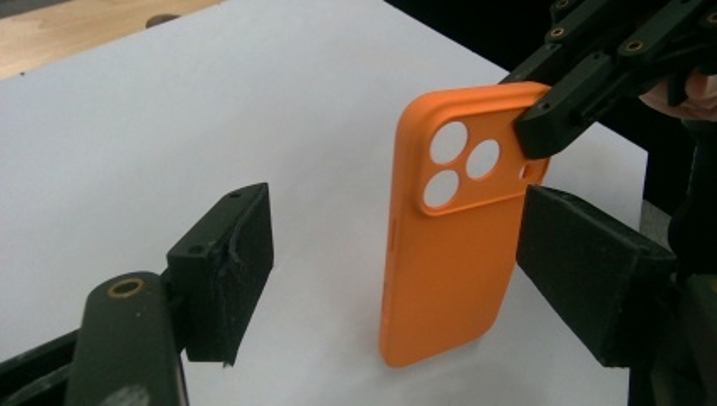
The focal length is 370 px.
Is the surface at [519, 301] at less than 0.48 m from the camera? (Y/N) Y
Need to know if the surface at [523, 364] is further from the camera than the orange phone case @ [452, 217]. (Y/N) Y
Tell me the distance between the camera and the surface at [234, 53]. Report lengths in metres. 0.362 m
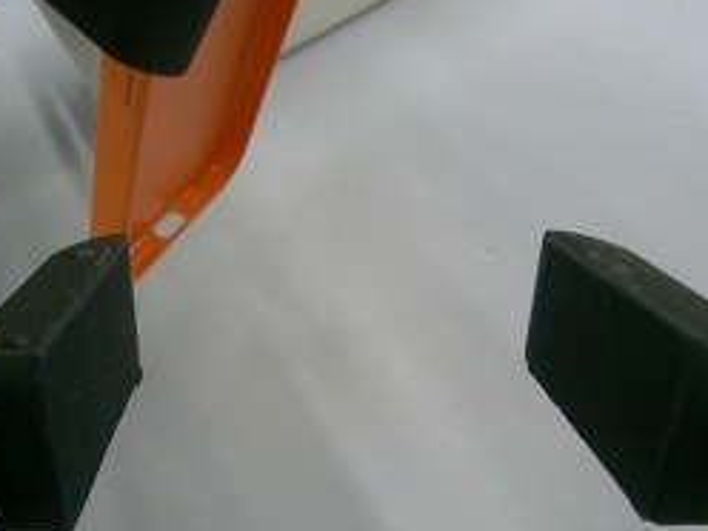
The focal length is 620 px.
Is the surface at [35, 24] at less than 0.8 m from the camera? (Y/N) Y
Need to know if the surface at [703, 204] is further from the camera than the surface at [29, 438]. (Y/N) Y
Tell me the distance between the camera and the surface at [372, 15]. Report lengths in metres. 0.373 m
